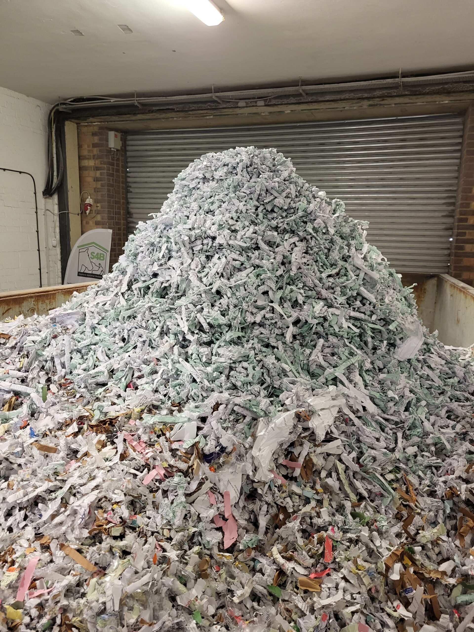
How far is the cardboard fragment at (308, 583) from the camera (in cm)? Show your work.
Edge pixels: (297, 581), (320, 587)
Actual size: about 4.2 cm
Size in pixels = sqrt((320 - 297)^2 + (587 - 581)^2) = 24 px
Focal length: about 470 px
Depth = focal length * actual size / size in pixels = 470 * 4.2 / 24 = 82.2 cm
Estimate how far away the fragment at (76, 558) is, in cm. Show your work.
Edge pixels: (60, 543), (95, 570)
Actual size: about 8.4 cm
Size in pixels = sqrt((95 - 60)^2 + (570 - 543)^2) = 44 px
Depth = focal length * actual size / size in pixels = 470 * 8.4 / 44 = 89.7 cm
